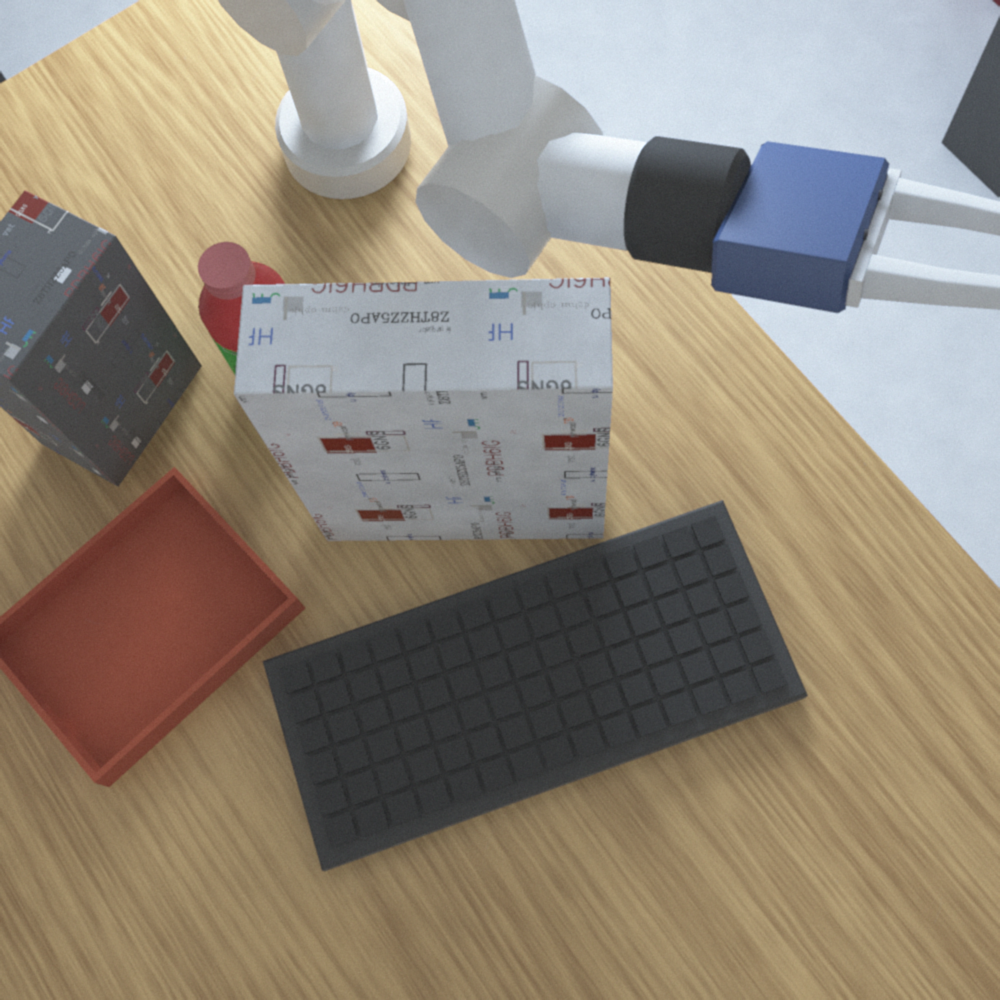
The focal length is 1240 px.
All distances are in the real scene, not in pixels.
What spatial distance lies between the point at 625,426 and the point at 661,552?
0.309ft

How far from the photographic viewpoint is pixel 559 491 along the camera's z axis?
0.70m

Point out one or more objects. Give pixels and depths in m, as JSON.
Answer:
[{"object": "tray", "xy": [141, 627], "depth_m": 0.780}, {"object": "box", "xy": [83, 340], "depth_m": 0.702}]

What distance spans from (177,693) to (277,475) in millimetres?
152

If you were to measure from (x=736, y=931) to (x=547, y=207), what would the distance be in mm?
413

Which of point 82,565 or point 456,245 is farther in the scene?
point 82,565

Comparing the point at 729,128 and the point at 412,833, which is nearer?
the point at 412,833

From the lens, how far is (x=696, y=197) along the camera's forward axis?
583 millimetres

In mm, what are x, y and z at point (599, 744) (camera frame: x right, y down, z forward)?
(58, 143, 725)

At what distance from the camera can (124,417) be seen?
780 millimetres

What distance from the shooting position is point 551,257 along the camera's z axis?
33.55 inches

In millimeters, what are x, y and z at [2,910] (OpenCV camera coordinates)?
(-292, 241, 731)

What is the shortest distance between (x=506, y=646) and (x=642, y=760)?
0.344ft

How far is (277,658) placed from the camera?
757mm

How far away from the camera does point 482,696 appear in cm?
73.8

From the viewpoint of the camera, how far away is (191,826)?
74.0cm

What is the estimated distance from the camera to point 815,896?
0.71m

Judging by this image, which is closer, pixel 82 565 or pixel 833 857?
pixel 833 857
